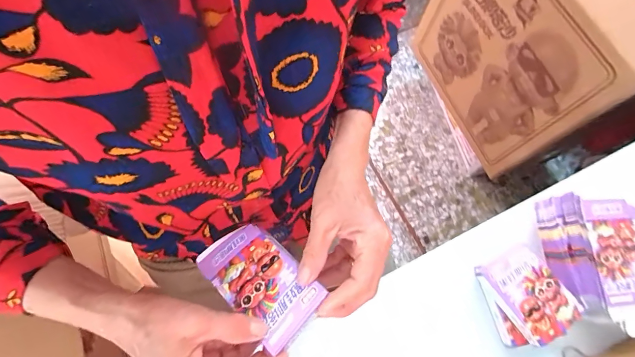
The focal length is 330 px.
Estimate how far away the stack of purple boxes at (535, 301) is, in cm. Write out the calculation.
Edges: (495, 257), (561, 336)
Actual size ≈ 11.8 cm
Size in the image = √((561 − 495)² + (336 − 257)²) = 103 px
Depth = focal length × actual size ÷ size in the image = 330 × 11.8 ÷ 103 = 37.8 cm
